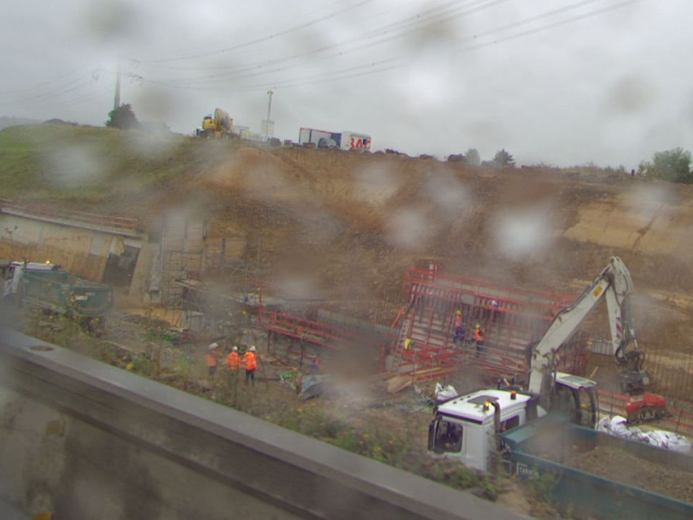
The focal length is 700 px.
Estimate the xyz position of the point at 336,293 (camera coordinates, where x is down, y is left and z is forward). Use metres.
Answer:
(2.71, 0.74, 60.51)

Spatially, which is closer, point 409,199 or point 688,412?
point 688,412

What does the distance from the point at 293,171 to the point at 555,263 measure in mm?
32481

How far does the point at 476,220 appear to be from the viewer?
6614cm

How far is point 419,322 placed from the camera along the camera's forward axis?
4101 centimetres

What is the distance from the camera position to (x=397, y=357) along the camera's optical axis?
39.9 meters

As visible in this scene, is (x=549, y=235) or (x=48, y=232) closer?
(x=549, y=235)

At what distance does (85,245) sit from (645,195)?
5173 cm

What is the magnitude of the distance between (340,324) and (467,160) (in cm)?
3264

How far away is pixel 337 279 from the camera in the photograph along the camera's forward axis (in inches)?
2473

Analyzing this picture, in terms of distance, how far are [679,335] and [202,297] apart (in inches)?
1356

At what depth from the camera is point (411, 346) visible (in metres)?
39.8

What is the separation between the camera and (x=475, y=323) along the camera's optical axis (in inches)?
1503

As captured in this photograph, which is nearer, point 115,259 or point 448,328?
point 448,328

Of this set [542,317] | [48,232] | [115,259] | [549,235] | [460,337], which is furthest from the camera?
[48,232]

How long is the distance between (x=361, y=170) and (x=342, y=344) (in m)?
38.4

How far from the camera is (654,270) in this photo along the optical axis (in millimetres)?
52354

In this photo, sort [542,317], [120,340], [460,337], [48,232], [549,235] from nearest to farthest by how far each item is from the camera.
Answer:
[542,317] < [460,337] < [120,340] < [549,235] < [48,232]

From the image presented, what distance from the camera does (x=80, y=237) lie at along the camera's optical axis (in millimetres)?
70743

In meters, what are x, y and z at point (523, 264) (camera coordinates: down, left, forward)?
(0.36, -15.24, 59.18)

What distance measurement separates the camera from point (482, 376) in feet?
119

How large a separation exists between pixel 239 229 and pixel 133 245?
33.6 ft

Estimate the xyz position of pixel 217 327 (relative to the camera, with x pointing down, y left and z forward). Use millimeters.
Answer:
(4498, 8934, 51660)
